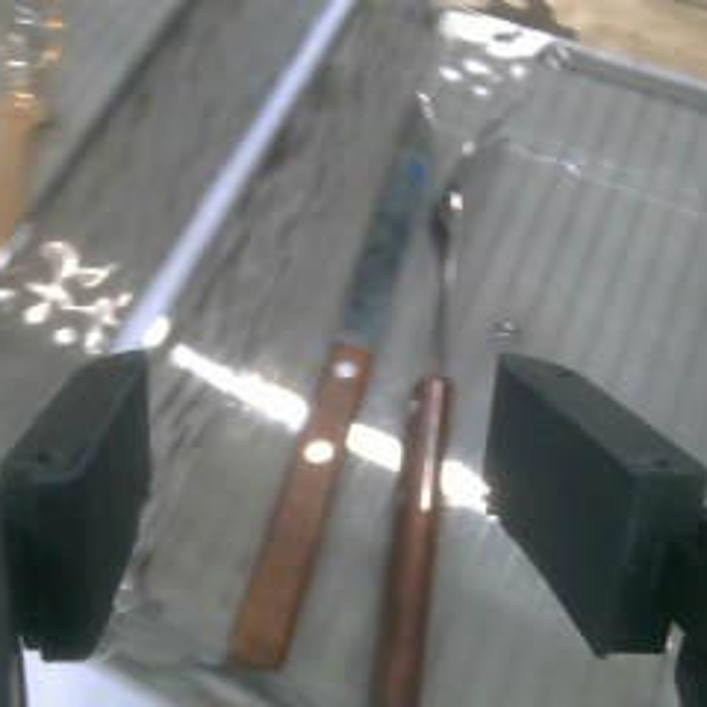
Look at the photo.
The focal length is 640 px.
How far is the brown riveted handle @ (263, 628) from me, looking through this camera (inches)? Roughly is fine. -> 7 inches
